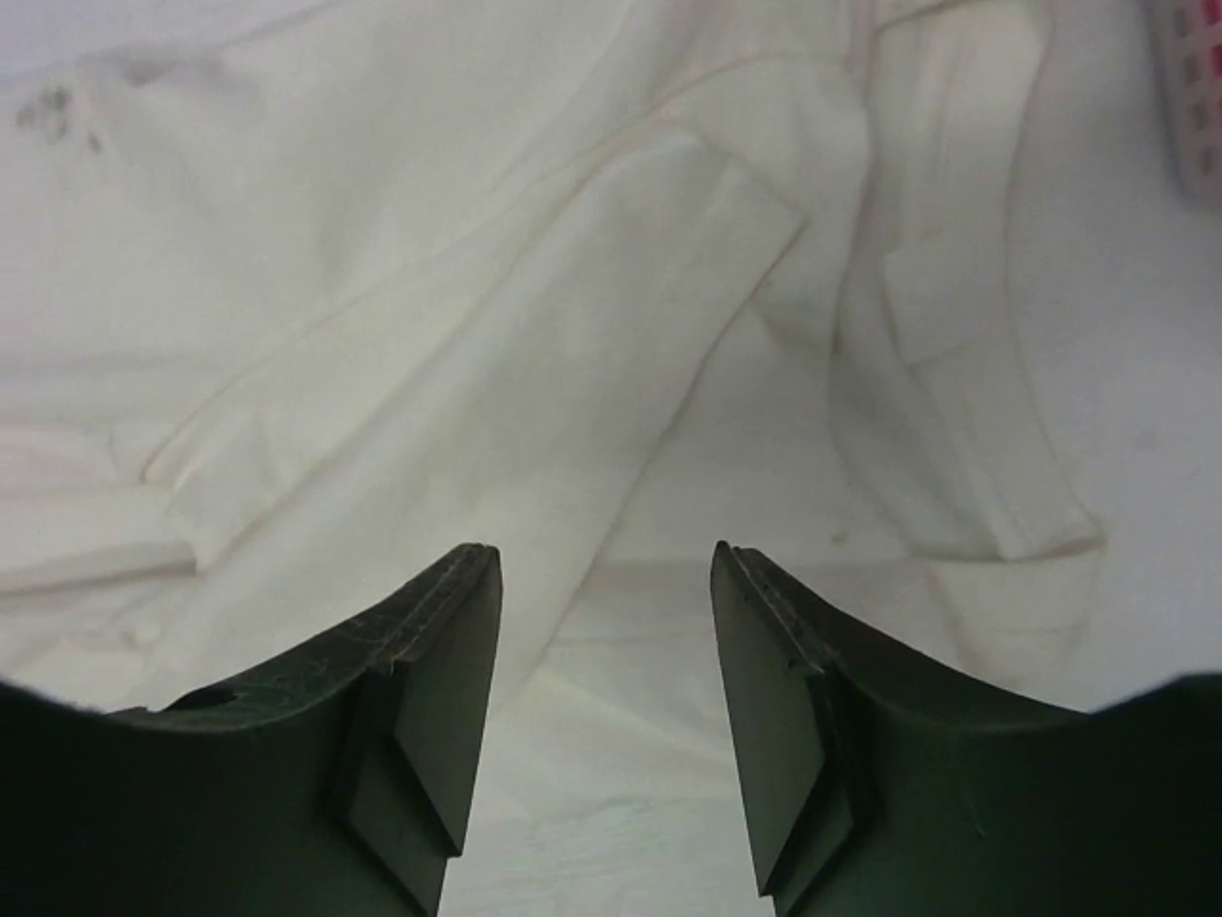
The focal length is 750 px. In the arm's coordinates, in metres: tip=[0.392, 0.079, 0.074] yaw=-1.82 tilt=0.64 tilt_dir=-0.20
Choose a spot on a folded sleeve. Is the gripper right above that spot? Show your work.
Folded sleeve: pixel (573, 327)
Spot straight below the gripper: (604, 464)
Gap right in the image: about -0.008 m
Gap up in the image: about 0.039 m
Image right, in the arm's axes = (cos(yaw), sin(yaw)) = (cos(-1.82), sin(-1.82)) = (-0.247, -0.969)
Image up, in the arm's axes = (-sin(yaw), cos(yaw)) = (0.969, -0.247)
Move = gap right * image right + gap up * image up = -0.008 * (-0.247, -0.969) + 0.039 * (0.969, -0.247) = (0.040, -0.002) m
Goal = tip + move = (0.392, 0.079) + (0.040, -0.002) = (0.432, 0.077) m
Length of the move = sqrt(0.040^2 + (-0.002)^2) = 0.040 m
Lined up (within 0.02 m)? 0.040 >= 0.02, so no
